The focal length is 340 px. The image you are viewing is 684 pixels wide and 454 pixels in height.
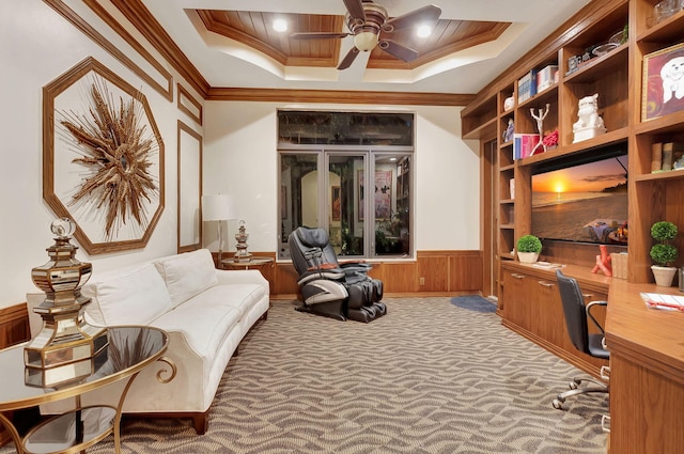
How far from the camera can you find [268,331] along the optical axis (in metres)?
3.55

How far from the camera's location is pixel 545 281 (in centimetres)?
309

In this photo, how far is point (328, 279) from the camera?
4.00 meters

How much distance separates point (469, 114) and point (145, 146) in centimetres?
429

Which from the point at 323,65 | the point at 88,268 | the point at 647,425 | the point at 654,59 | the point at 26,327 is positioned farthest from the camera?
the point at 323,65

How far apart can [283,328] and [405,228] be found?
259cm

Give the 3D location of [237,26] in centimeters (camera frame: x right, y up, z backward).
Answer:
(-115, 221, -371)

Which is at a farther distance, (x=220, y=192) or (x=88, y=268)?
(x=220, y=192)

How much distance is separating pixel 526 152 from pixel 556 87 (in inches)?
27.2

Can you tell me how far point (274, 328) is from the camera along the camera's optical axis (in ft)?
12.0

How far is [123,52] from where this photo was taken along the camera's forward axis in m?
2.78

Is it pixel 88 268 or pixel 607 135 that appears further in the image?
pixel 607 135

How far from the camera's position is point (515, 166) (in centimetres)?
381

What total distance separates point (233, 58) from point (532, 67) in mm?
3273

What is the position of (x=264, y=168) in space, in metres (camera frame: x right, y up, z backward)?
(-1.14, 0.86, -4.96)

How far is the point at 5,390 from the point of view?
117 cm

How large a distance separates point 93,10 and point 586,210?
14.3 feet

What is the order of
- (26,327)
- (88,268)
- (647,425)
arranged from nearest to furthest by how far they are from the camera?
(647,425) → (88,268) → (26,327)

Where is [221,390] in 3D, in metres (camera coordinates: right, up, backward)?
(-0.83, -1.13, -2.32)

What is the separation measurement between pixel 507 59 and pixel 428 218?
2294mm

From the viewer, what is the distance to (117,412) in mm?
1437

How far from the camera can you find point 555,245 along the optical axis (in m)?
3.56

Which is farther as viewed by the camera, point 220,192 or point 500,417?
point 220,192
